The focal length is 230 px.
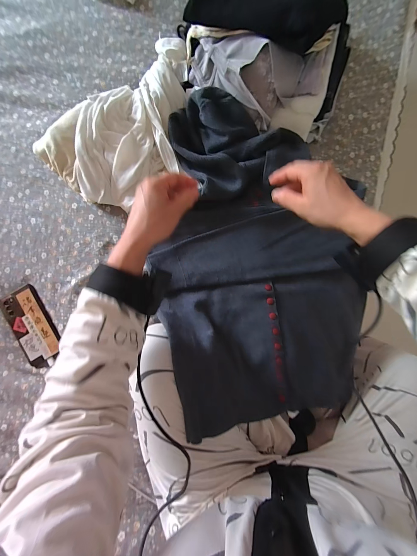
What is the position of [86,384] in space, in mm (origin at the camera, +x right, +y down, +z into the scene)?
(-133, 116, 249)

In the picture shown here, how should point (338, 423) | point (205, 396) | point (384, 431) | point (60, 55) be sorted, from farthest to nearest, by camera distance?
point (60, 55) > point (338, 423) > point (384, 431) > point (205, 396)

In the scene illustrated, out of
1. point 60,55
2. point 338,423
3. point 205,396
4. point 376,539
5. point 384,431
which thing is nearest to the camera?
point 376,539

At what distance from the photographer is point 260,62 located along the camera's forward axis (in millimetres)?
398

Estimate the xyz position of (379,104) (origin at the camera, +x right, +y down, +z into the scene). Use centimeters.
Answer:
(41.0, -41.7, 53.5)

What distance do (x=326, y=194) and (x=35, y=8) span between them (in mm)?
841

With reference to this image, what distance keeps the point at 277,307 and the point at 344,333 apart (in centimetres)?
16.0

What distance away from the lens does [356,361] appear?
61.4 centimetres

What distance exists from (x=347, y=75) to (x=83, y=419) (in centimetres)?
82.0

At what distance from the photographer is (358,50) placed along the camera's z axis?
1.716ft

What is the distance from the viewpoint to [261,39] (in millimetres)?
382

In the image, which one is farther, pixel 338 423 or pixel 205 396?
pixel 338 423

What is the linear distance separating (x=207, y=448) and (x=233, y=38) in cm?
70.8

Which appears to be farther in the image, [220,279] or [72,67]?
[72,67]

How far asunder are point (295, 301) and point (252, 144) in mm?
338

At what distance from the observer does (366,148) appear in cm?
53.0

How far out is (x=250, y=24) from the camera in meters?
0.38

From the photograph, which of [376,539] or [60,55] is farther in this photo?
[60,55]

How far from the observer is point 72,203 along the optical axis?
513 mm

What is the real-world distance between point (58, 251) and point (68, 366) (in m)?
0.36

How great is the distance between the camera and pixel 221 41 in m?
0.41

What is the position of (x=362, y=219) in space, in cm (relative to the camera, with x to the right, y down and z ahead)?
(18.4, -6.9, 26.6)

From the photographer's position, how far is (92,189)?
1.528ft
